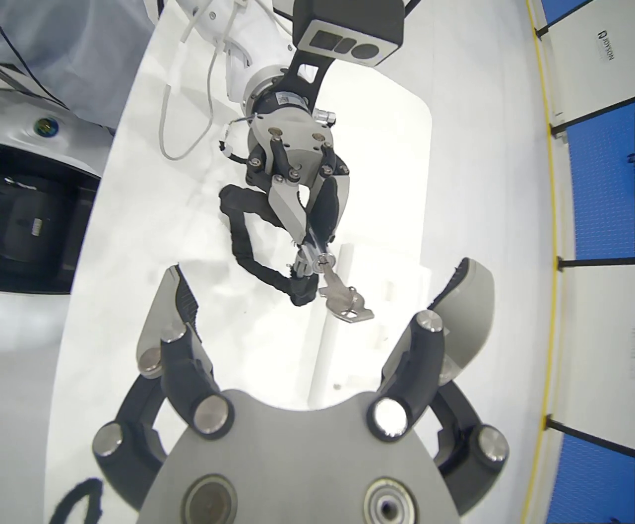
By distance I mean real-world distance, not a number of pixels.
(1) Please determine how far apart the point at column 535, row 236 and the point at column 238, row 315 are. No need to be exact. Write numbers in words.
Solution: two hundred sixty-three centimetres
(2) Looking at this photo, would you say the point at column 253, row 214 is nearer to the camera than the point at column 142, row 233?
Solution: no
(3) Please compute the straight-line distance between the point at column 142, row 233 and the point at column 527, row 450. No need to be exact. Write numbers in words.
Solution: three hundred sixteen centimetres
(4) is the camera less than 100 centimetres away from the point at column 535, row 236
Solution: no
